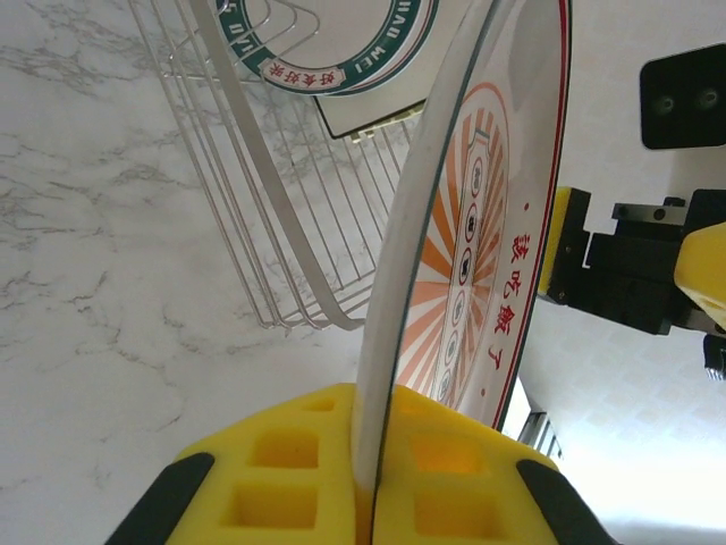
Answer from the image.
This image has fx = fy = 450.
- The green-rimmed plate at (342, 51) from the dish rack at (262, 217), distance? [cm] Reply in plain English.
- Looks like 15.9 cm.
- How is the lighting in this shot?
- Fairly bright, with glare at the lower right.
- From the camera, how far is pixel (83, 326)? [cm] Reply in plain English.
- I'd estimate 25.3 cm.
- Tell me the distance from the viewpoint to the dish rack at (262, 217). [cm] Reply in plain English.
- Looks like 37.1 cm.
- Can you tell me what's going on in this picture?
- Yellow gripper fingers are holding a decorated plate upright beside a wire rack on a marble-patterned surface, with another patterned plate at the top.
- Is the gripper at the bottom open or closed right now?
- It is closed on the edge of a plate.
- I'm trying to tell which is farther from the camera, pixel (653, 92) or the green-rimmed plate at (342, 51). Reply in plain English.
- the green-rimmed plate at (342, 51)
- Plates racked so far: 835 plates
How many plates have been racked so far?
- So far, 835 plates have been racked.
